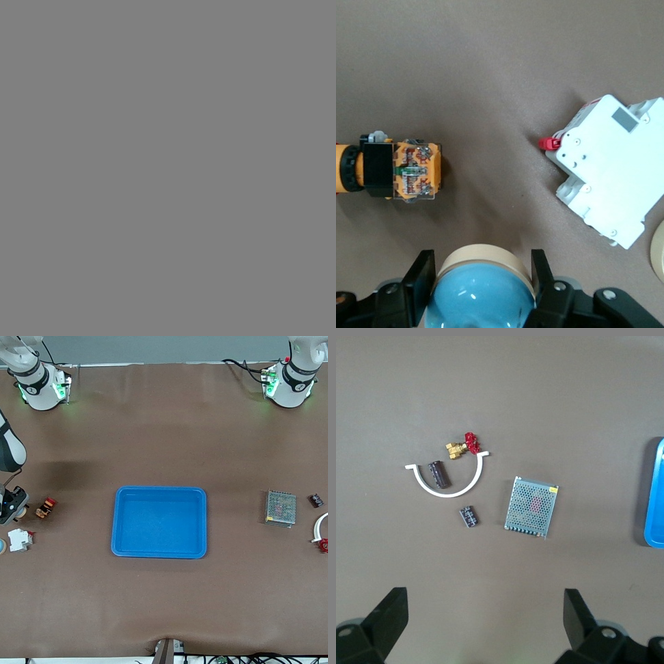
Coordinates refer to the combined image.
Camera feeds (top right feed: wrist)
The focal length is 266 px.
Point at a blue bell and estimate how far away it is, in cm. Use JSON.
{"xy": [479, 290], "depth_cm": 12.4}
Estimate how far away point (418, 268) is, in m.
0.133
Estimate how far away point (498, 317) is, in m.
0.122
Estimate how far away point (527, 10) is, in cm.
16.8
